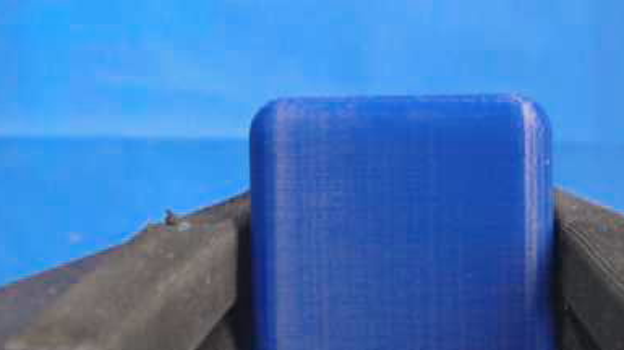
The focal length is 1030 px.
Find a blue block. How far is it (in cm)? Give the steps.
Position in the image: (404, 219)
Edge pixels: (253, 249), (551, 245)
Span in the image = sqrt((551 - 253)**2 + (249 - 245)**2) = 298 px
Real span ~ 4.0 cm
Distance = focal length * real span / span in the image = 1030 * 4.0 / 298 = 13.8 cm
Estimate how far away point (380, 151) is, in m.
0.14
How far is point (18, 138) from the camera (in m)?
0.40
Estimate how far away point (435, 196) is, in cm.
13.7
